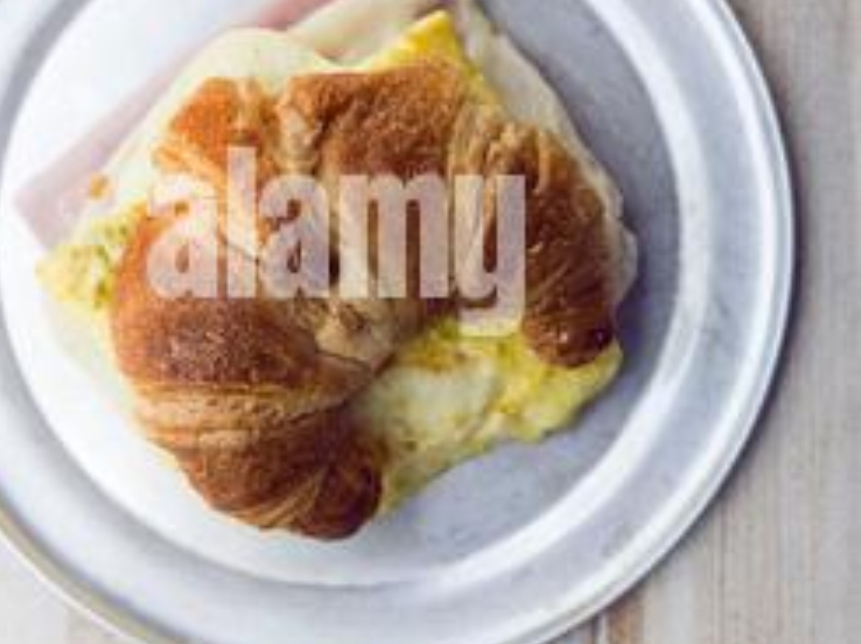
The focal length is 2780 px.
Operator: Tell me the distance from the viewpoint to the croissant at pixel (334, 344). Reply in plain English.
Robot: From the viewpoint of this photo, the croissant at pixel (334, 344) is 738 mm away.
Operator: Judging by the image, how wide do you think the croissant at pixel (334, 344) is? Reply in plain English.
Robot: In reality, the croissant at pixel (334, 344) is 127 mm wide.
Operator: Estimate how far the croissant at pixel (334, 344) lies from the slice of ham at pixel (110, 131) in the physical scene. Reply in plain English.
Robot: The slice of ham at pixel (110, 131) and the croissant at pixel (334, 344) sit about 105 mm from each other.
